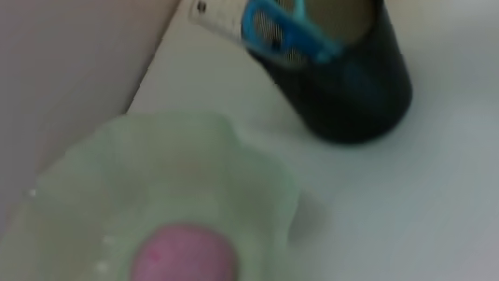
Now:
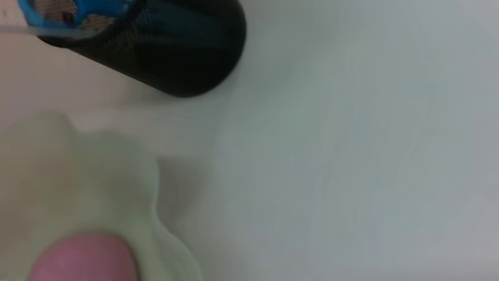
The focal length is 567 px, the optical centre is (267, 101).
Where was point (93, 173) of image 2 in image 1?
[229, 178]
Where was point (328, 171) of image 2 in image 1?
[446, 266]
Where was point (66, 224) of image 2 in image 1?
[183, 213]
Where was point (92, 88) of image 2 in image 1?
[247, 105]
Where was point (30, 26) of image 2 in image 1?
[243, 38]
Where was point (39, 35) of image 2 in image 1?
[249, 48]
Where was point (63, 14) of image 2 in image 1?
[273, 39]
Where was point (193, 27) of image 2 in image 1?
[372, 90]
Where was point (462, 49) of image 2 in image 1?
out of view
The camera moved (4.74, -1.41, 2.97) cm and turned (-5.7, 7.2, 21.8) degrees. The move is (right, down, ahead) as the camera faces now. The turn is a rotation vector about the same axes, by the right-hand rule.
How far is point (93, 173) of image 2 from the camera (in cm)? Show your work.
Same point in image 1: (229, 178)
Lens distortion: small
With the camera's turn undone = (229, 178) rotated by (5.7, -7.2, -21.8) degrees = (180, 145)
Disparity in x = 180 − 93 = 87 px
Pixels from centre = 180 − 267 = -87 px
Depth = (focal length × move right − pixels from centre × move ahead) / disparity = (567 × 4.74 − (-87) × 2.97) / 87 = (2687.58 − (-258.39)) / 87 = 2945.97 / 87 = 33.9 cm
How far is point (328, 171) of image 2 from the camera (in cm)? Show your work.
Same point in image 1: (446, 266)
Lens distortion: small
With the camera's turn undone = (446, 266) rotated by (5.7, -7.2, -21.8) degrees = (404, 142)
Disparity in x = 404 − 328 = 76 px
Pixels from centre = 404 − 267 = 137 px
Depth = (focal length × move right − pixels from centre × move ahead) / disparity = (567 × 4.74 − 137 × 2.97) / 76 = (2687.58 − 406.89) / 76 = 2280.69 / 76 = 30.0 cm
